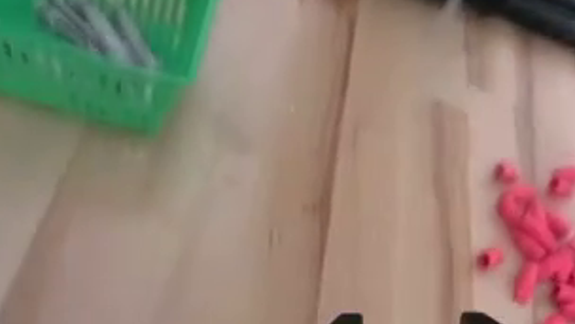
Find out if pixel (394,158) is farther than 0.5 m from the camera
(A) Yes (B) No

B

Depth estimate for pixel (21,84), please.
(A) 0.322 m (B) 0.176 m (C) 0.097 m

A

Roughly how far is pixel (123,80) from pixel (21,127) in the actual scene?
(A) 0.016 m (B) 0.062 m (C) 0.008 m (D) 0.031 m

B

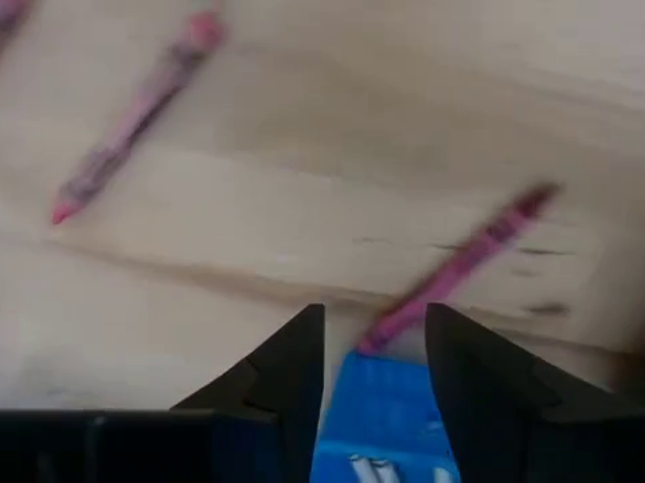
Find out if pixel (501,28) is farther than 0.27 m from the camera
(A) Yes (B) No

B

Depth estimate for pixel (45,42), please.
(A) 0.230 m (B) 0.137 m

B

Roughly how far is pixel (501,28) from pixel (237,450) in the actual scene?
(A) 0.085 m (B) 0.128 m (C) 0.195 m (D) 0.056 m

B

